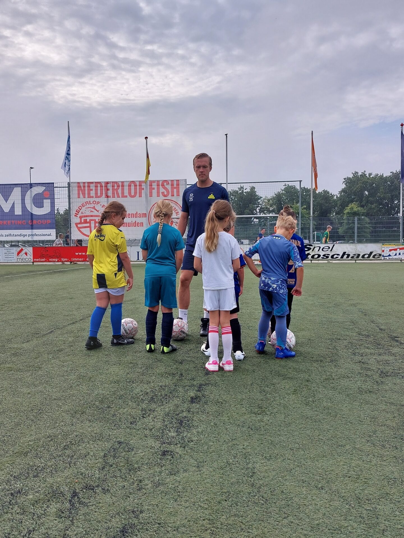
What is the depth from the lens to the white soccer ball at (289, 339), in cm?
436.7
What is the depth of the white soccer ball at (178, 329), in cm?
480.5
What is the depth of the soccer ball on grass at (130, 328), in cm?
494.9
